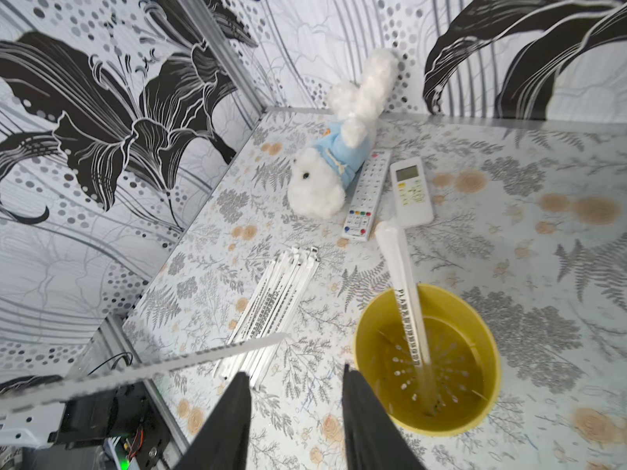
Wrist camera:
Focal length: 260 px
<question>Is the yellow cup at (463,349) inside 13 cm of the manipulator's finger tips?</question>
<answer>no</answer>
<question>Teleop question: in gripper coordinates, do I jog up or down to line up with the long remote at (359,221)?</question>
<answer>down</answer>
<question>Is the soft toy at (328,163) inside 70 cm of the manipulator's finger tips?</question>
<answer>yes</answer>
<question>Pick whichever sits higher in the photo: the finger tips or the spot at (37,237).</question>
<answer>the spot at (37,237)</answer>
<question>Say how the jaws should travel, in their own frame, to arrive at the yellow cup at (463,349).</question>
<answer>19.4 cm to the right, 16.3 cm down, 16.0 cm forward</answer>
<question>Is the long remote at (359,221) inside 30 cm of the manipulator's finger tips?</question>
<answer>no</answer>
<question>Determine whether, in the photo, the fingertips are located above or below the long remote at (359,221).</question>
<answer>below</answer>
